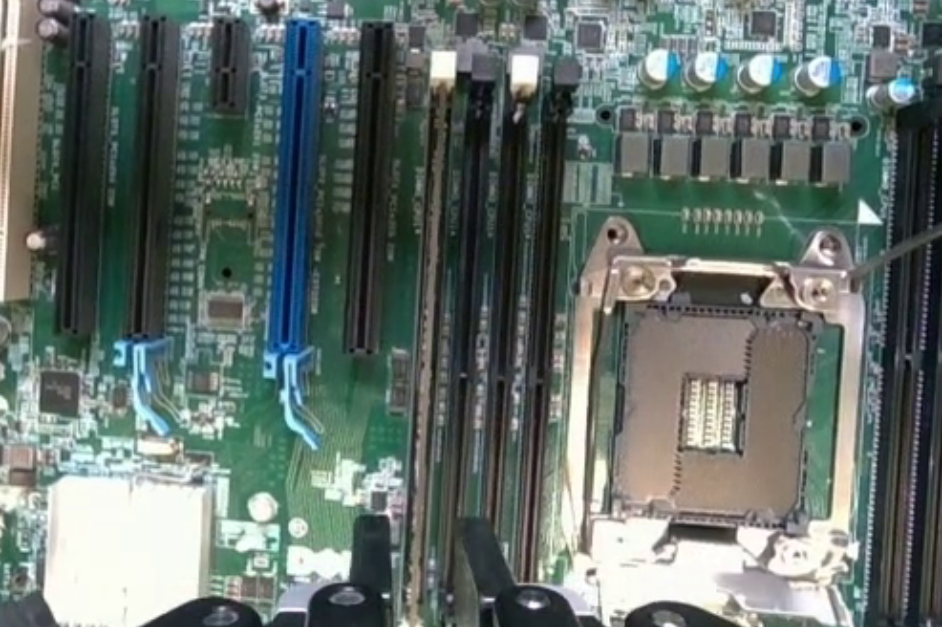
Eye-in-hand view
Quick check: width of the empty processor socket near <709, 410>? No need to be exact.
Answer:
49mm
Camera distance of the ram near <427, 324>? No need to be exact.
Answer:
208mm
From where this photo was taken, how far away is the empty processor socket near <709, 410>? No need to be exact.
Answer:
203mm
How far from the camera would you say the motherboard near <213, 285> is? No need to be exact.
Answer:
215mm
